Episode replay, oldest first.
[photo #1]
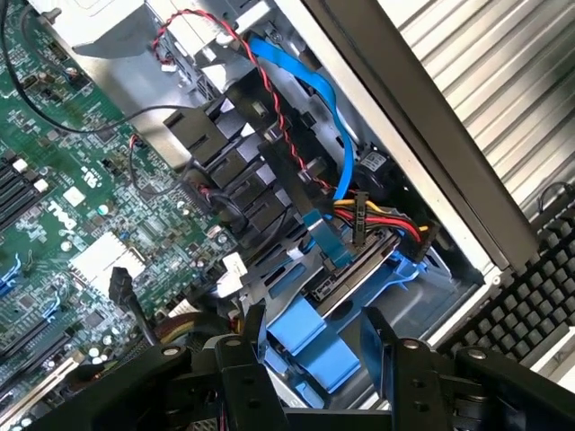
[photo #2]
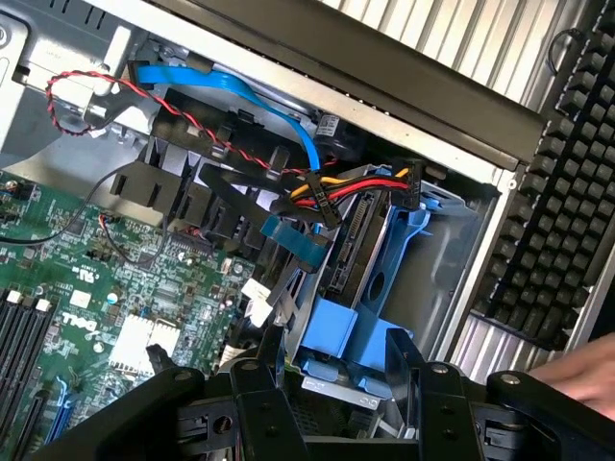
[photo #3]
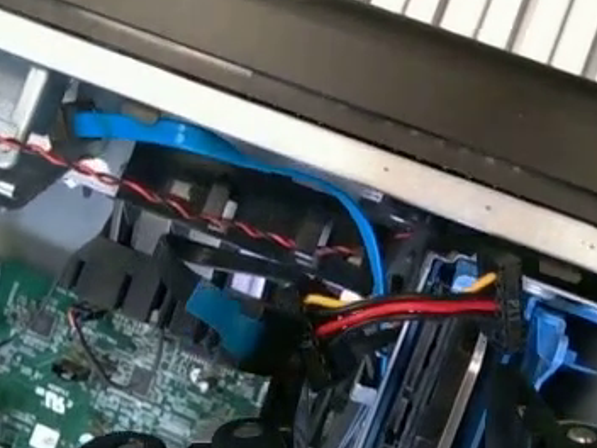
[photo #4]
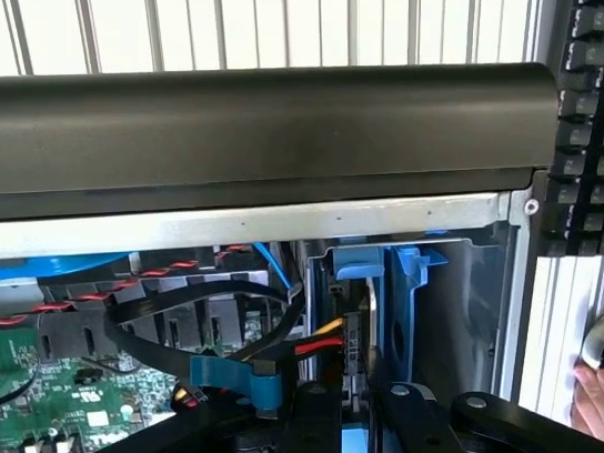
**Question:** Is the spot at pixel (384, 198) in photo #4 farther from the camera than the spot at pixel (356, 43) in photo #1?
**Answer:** no

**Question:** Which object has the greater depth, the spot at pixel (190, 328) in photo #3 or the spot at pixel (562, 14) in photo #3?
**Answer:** spot at pixel (562, 14) in photo #3

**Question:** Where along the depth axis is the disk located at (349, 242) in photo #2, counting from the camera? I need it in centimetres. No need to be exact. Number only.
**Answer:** 20

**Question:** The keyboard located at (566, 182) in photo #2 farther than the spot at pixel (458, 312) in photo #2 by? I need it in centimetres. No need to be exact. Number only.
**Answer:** 16

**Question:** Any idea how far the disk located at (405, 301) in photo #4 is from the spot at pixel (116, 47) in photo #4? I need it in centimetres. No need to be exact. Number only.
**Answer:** 23

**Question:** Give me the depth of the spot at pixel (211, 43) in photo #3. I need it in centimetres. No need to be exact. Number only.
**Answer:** 18

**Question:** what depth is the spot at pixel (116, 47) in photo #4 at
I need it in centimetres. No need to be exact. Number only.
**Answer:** 27

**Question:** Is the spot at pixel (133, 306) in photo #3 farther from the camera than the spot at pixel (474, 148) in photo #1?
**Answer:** yes

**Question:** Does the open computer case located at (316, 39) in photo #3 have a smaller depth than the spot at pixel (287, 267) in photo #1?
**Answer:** yes

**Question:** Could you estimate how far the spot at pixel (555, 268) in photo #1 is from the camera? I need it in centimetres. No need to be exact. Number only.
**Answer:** 38

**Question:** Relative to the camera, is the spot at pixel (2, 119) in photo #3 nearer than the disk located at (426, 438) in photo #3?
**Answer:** no

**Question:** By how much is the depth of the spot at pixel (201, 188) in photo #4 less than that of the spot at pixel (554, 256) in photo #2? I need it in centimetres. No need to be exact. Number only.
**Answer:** 24

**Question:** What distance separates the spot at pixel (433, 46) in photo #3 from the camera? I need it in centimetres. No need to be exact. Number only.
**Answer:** 17

